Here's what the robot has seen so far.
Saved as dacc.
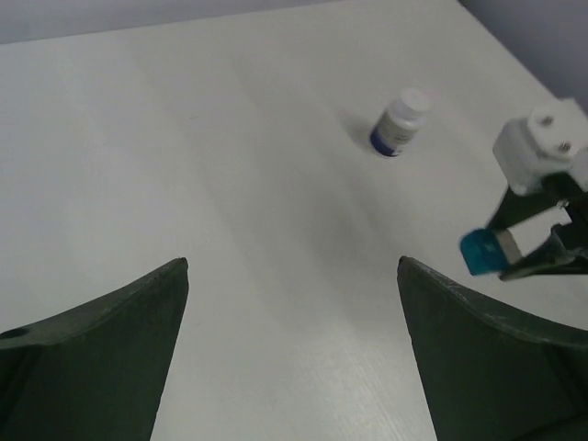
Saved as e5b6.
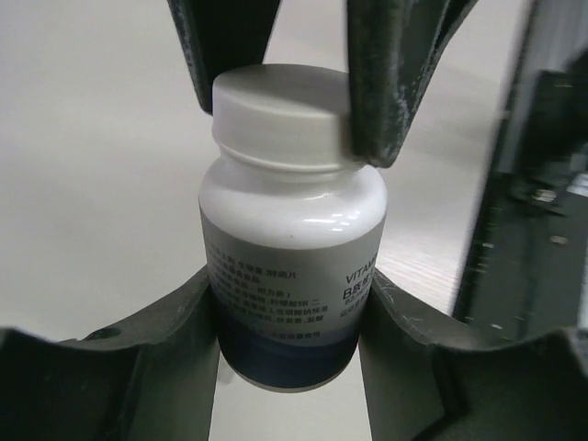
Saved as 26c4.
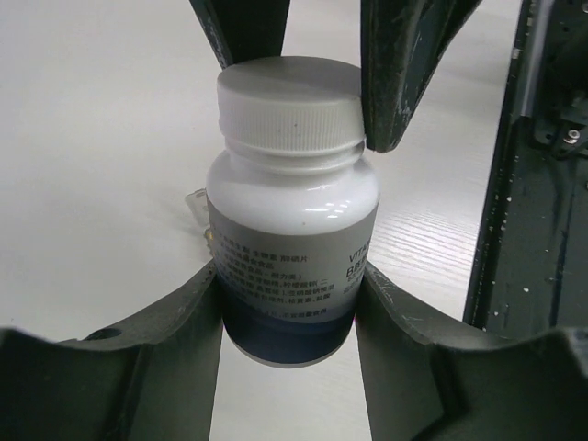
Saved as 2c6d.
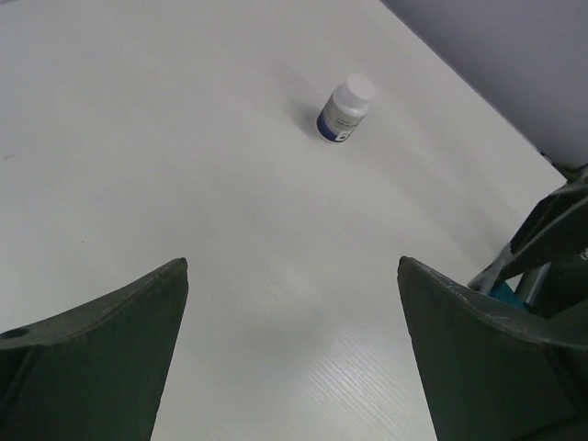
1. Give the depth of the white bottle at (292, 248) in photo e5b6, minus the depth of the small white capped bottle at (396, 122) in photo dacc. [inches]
-14.1
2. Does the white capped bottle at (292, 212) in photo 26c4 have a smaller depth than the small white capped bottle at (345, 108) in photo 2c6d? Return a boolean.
true
